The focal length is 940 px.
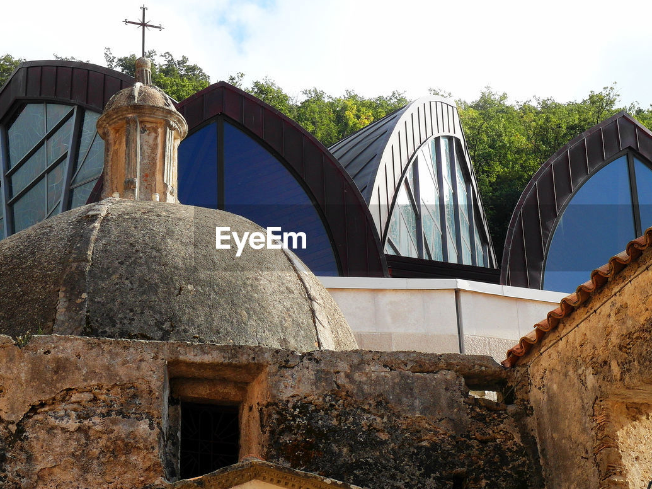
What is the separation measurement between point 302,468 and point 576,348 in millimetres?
2102

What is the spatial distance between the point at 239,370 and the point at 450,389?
160cm

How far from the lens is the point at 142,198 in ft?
31.2

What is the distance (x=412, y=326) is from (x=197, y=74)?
21544 mm

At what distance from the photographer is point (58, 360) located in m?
6.33

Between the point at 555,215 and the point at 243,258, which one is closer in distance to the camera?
the point at 243,258

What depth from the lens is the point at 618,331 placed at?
615cm

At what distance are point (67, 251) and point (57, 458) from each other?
1.91 metres

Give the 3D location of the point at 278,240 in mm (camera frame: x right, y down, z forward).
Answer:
(-452, -39, 8847)

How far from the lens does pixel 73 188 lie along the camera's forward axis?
56.7ft

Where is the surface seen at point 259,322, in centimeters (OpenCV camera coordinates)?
(-52, 61, 734)

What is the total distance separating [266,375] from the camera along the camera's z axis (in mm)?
6671

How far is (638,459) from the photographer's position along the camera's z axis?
6.25 m

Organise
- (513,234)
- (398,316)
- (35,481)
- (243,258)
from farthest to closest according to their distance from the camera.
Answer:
(513,234)
(398,316)
(243,258)
(35,481)

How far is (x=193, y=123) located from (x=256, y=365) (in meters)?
9.77

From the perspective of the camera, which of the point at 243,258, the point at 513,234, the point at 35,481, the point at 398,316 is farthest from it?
the point at 513,234

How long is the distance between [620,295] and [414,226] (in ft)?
41.5

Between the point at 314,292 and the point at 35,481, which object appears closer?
the point at 35,481

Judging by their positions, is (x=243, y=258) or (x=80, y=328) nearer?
(x=80, y=328)

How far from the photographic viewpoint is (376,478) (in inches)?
260

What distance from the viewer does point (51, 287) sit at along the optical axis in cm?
708

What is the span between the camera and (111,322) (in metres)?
6.85

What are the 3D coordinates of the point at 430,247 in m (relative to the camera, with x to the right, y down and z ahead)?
(2.10, 0.07, 18.86)
